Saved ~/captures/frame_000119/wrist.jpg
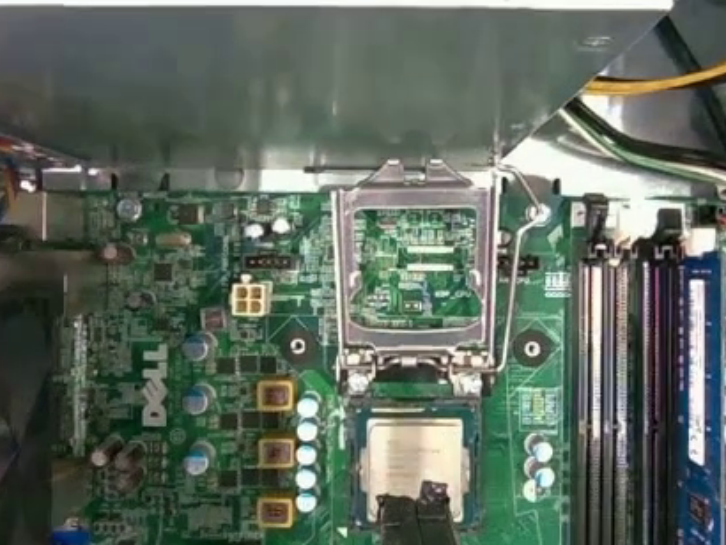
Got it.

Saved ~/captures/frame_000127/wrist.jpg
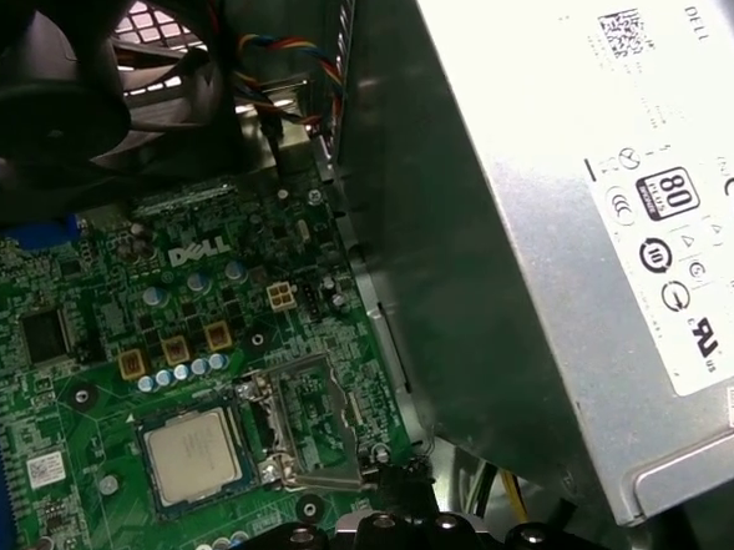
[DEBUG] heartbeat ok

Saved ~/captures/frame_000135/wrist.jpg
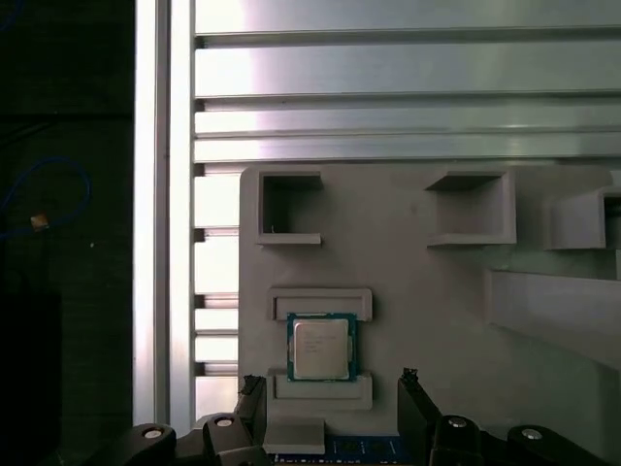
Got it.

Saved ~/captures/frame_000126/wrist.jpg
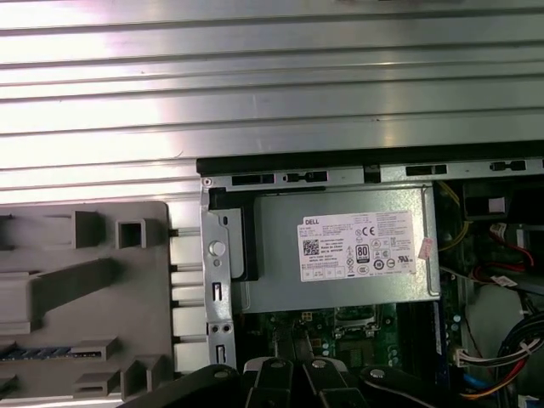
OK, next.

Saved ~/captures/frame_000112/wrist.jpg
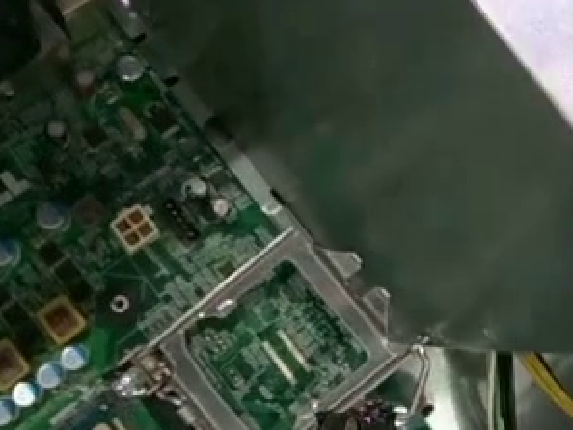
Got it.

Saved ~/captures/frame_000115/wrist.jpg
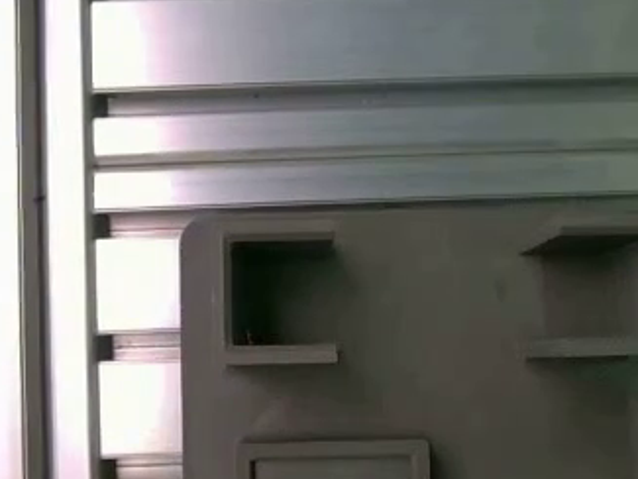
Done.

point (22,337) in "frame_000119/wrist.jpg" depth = 167 mm
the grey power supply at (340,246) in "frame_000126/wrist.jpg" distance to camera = 223 mm
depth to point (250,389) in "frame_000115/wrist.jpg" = 241 mm
